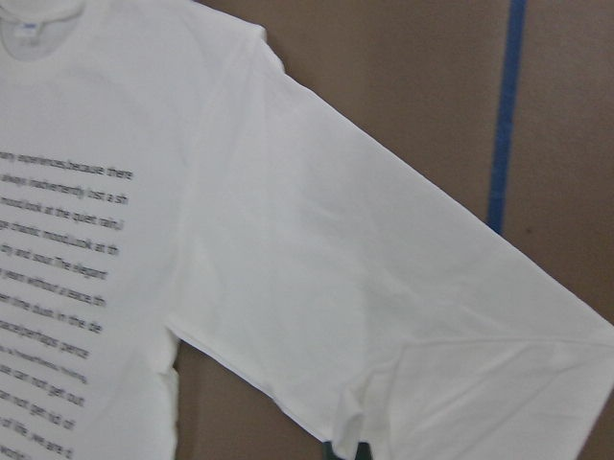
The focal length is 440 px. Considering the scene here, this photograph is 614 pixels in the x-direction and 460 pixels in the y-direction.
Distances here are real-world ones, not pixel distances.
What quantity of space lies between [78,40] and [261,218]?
0.911ft

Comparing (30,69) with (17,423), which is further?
(30,69)

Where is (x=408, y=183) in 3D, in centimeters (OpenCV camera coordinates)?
(7.0, -3.2, 31.2)

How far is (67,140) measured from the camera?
425 mm

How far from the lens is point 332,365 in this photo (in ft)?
1.026

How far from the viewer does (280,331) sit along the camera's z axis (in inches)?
12.97

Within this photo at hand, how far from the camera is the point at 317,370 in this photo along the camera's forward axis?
0.316 m

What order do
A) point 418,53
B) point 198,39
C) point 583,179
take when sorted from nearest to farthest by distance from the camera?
point 583,179 < point 418,53 < point 198,39

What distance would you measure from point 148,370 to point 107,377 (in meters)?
0.042

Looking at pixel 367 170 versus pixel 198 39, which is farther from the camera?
pixel 198 39

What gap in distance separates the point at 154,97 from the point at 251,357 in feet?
0.801

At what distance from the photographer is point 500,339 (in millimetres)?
279

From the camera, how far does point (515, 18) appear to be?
303 millimetres

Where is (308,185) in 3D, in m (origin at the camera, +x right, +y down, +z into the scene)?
(0.000, -0.033, 0.338)

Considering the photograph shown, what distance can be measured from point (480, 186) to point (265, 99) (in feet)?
0.590

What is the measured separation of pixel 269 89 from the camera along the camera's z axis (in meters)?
0.360

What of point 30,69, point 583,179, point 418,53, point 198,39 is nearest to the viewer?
point 583,179

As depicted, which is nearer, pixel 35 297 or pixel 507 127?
pixel 507 127

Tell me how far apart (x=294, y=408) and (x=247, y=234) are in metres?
0.134

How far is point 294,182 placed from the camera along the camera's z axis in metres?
0.342

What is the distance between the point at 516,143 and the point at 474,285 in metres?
0.098

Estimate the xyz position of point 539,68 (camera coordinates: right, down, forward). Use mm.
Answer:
(153, -106, 293)

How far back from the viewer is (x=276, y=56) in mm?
362
